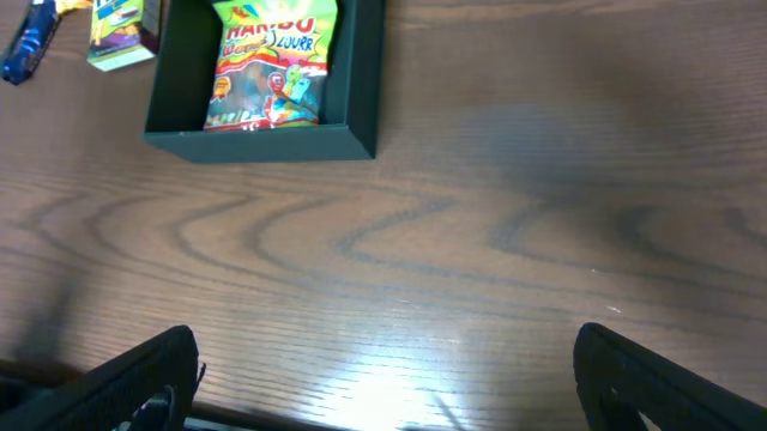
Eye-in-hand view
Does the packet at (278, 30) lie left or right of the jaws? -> Left
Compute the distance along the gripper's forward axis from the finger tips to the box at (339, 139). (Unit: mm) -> 248 mm
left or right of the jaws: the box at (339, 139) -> Left
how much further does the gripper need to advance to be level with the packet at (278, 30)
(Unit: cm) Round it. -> 37 cm
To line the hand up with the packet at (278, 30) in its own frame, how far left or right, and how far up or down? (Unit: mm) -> Left by 107 mm, up by 78 mm
